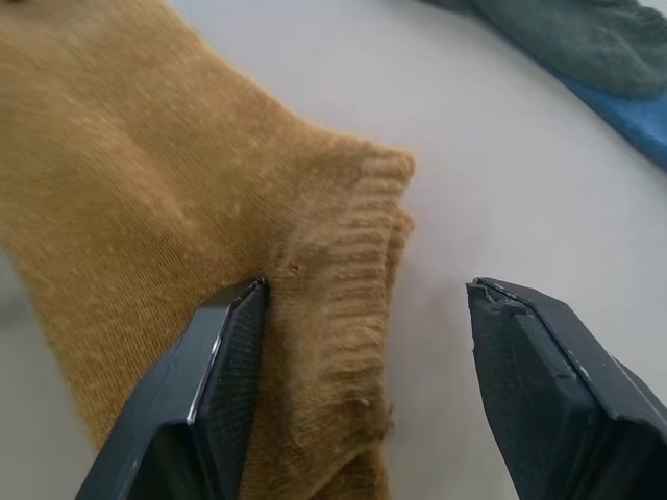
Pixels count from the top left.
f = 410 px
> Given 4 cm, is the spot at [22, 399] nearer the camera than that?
No
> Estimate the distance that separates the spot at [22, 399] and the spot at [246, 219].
About 6.1 cm
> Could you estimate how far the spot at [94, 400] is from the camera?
About 8.6 cm
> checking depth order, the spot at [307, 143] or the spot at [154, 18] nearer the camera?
The spot at [307, 143]
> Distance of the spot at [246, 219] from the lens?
About 10.3 cm
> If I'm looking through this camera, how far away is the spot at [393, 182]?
About 9.6 cm
